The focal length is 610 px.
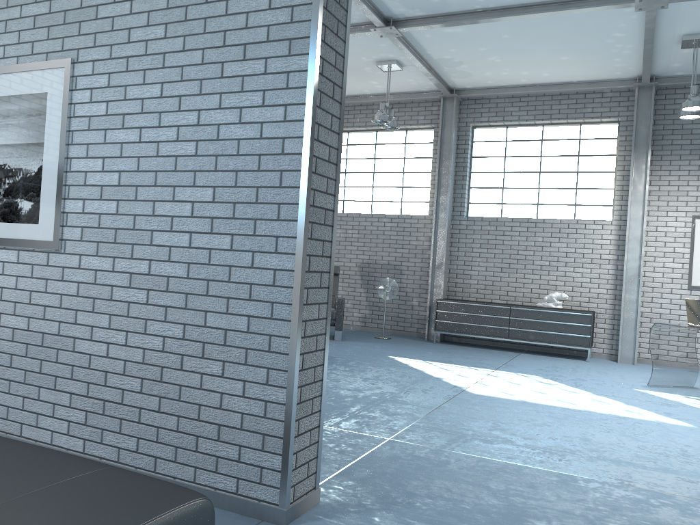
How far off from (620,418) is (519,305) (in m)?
4.11

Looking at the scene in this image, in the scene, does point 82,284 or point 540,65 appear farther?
point 540,65

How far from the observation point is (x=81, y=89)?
3168 millimetres

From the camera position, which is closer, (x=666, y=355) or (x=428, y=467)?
(x=428, y=467)

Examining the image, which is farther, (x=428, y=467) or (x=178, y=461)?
(x=428, y=467)

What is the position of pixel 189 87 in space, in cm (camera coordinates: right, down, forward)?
(-76, -83, 287)

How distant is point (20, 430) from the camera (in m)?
3.29

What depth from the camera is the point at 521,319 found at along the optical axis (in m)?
8.77

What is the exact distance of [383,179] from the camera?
1053 centimetres

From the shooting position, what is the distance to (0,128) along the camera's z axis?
3.41m

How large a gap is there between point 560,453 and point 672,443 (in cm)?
104

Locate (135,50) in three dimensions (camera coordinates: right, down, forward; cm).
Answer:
(-107, -106, 302)

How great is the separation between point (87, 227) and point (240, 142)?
1.01 meters

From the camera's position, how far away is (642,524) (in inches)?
112

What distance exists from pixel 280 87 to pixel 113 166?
101cm

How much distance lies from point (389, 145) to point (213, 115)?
793cm

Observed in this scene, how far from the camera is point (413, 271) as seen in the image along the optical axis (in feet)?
33.0

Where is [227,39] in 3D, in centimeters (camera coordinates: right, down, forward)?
(-56, -102, 279)

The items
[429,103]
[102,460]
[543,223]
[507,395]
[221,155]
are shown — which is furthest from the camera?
[429,103]

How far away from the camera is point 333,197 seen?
282cm

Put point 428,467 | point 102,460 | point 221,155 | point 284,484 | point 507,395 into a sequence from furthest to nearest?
1. point 507,395
2. point 428,467
3. point 102,460
4. point 221,155
5. point 284,484

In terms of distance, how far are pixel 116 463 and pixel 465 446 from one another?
212 centimetres

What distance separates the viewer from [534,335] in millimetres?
8702
